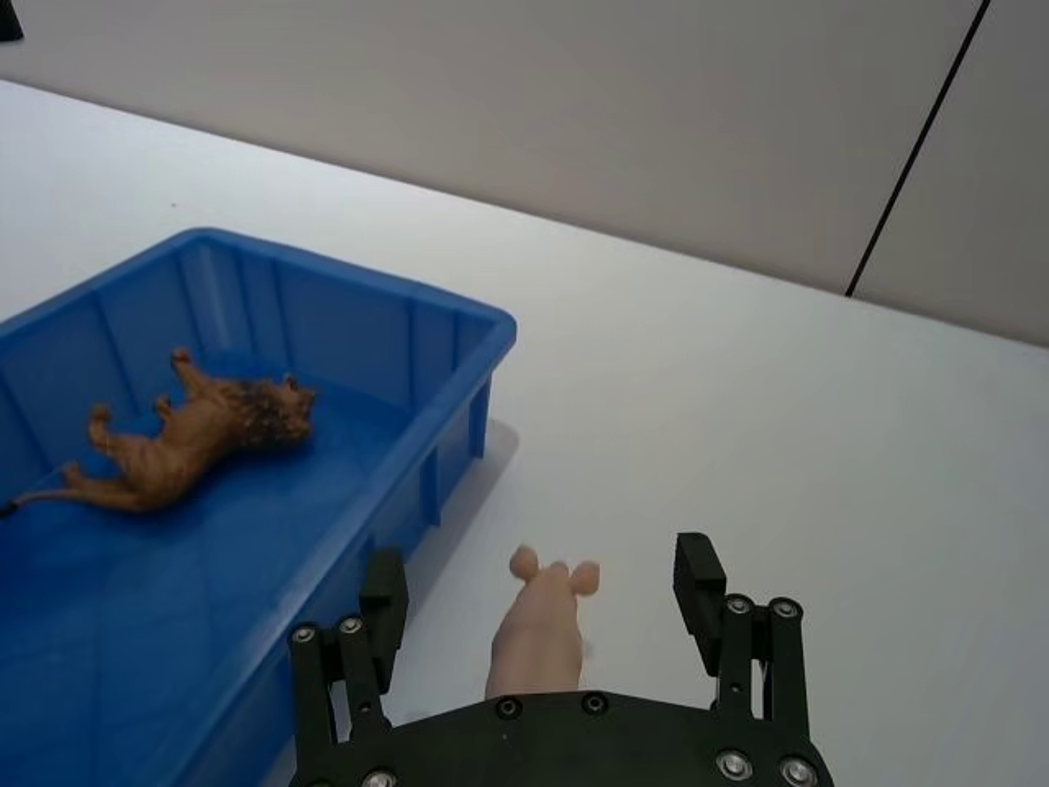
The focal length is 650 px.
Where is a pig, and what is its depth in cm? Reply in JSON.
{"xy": [540, 630], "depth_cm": 21.0}
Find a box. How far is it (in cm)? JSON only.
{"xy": [353, 271], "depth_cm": 30.8}
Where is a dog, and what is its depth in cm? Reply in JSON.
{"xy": [189, 440], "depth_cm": 28.2}
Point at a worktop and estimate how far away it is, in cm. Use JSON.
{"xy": [787, 427], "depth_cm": 37.3}
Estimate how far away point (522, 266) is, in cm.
48.0
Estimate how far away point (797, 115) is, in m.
0.443
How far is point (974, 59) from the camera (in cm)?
39.1
